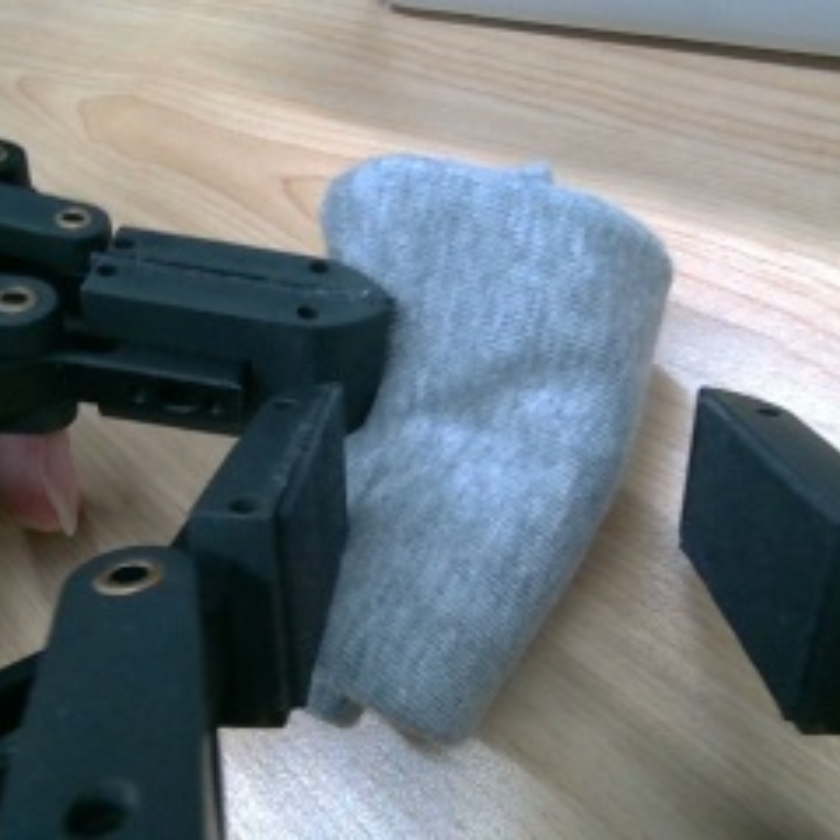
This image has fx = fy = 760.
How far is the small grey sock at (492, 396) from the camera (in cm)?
9.9
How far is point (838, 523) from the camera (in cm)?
6.4
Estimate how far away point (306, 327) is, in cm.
10.0
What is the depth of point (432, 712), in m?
0.094
